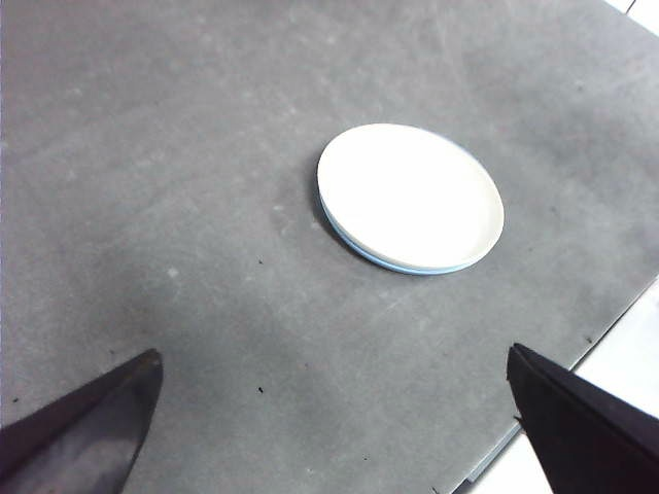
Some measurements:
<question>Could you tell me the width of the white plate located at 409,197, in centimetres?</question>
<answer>Looks like 20.0 cm.</answer>
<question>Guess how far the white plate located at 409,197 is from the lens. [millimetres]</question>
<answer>Somewhere near 518 mm.</answer>
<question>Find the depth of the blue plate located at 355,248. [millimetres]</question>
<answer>I'd say 460 mm.</answer>
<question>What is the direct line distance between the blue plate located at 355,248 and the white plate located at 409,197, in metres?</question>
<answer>Approximately 0.102 m.</answer>
